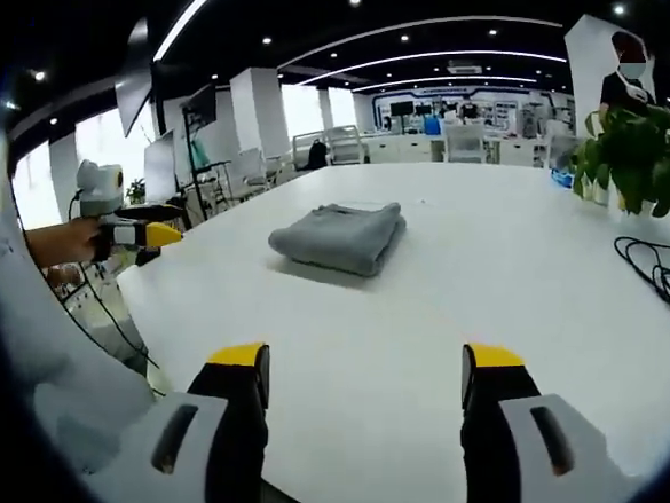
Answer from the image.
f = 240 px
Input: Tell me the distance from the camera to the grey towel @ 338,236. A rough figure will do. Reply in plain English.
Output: Roughly 0.35 m.
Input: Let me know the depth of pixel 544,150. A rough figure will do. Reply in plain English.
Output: The depth is 1.65 m.
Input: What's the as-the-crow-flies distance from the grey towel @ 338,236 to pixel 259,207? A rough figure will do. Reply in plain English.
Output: About 0.51 m.
